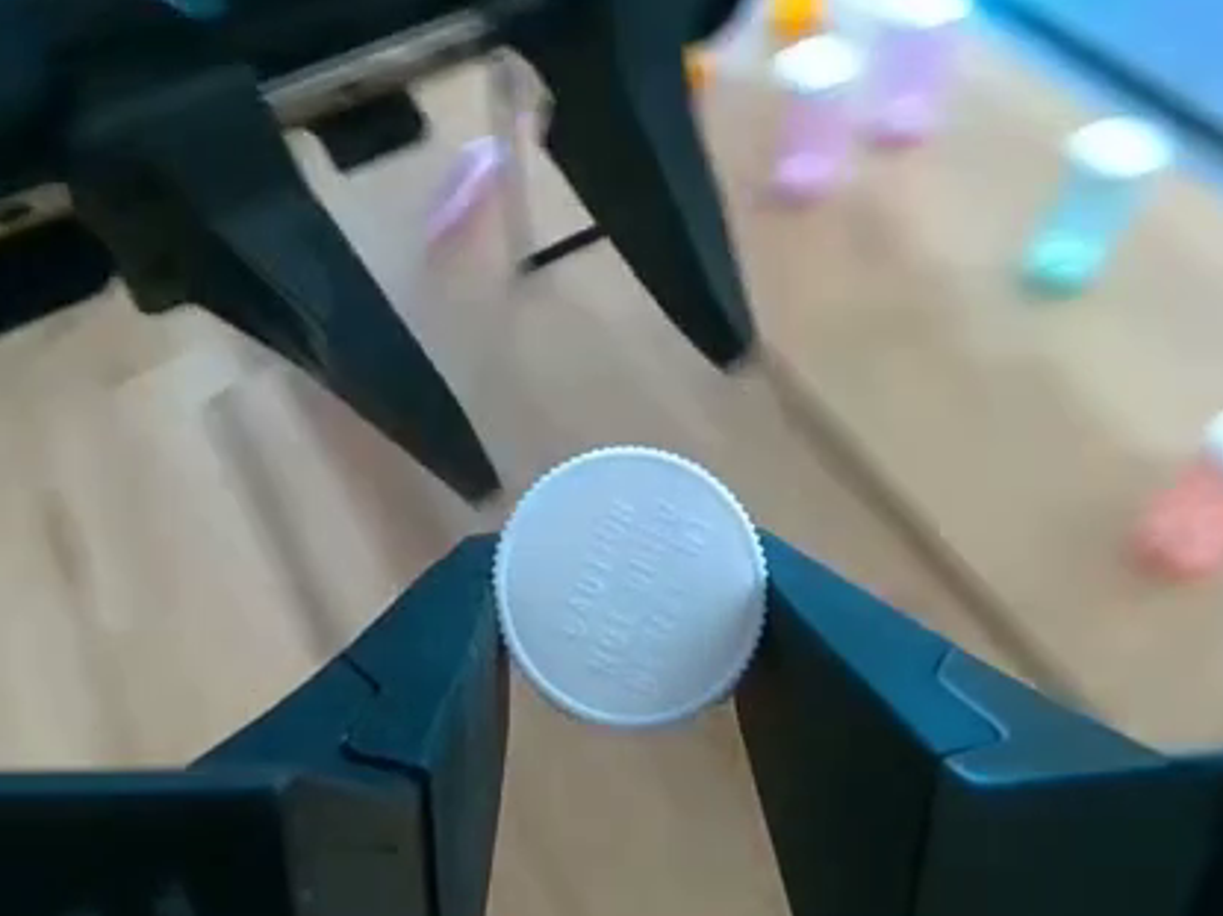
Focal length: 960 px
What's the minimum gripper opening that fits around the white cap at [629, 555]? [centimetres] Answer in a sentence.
The breadth of the white cap at [629, 555] is about 2.5 cm.
